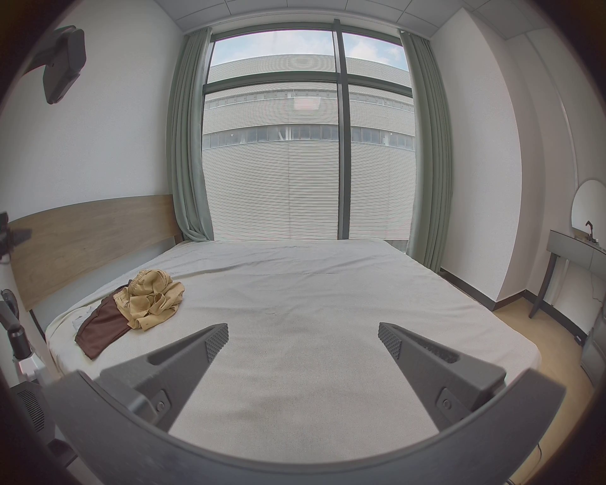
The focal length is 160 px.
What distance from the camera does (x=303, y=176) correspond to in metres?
1.489

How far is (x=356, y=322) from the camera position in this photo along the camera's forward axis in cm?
47.7

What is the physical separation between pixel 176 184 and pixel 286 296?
145.2cm

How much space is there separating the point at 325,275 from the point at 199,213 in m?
1.300

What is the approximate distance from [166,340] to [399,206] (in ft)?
6.128

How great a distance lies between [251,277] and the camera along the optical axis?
2.568ft

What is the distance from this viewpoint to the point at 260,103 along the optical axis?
126.7cm

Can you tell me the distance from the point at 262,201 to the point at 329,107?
1152mm

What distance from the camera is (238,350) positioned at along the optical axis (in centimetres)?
37.5

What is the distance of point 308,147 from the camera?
4.645 feet

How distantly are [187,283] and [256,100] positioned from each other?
1691 millimetres

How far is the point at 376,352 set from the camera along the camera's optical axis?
13.87 inches

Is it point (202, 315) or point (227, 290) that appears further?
point (227, 290)

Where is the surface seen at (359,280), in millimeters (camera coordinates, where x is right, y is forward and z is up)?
(270, 744, -178)

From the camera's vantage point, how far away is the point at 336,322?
0.481 m

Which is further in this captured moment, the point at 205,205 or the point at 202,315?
the point at 205,205

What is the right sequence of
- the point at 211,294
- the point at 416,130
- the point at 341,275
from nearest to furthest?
the point at 211,294, the point at 341,275, the point at 416,130

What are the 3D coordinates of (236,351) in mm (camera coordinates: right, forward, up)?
(-180, 372, -294)

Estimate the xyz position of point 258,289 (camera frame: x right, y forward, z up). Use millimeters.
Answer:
(-195, 678, -203)

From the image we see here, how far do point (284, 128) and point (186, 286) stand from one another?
4.944ft

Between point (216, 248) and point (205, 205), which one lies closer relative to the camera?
point (216, 248)

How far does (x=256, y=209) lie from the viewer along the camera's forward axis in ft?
5.041

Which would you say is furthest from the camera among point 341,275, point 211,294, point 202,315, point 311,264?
point 311,264
